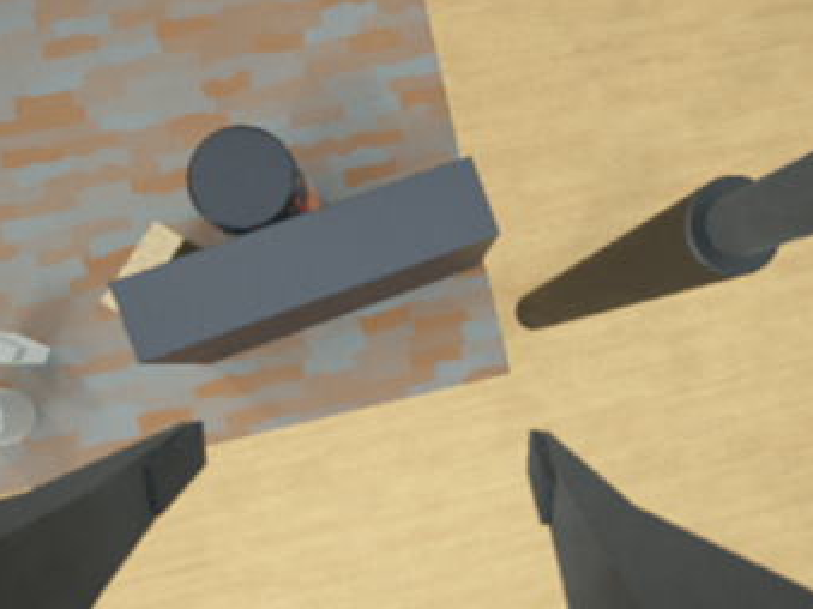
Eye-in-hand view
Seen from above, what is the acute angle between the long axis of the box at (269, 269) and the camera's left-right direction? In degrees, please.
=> ~20 deg
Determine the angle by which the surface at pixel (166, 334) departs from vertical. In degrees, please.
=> ~90 deg
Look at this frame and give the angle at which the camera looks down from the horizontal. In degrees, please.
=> ~84 deg
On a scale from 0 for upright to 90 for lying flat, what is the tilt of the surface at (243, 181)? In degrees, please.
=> ~90 deg
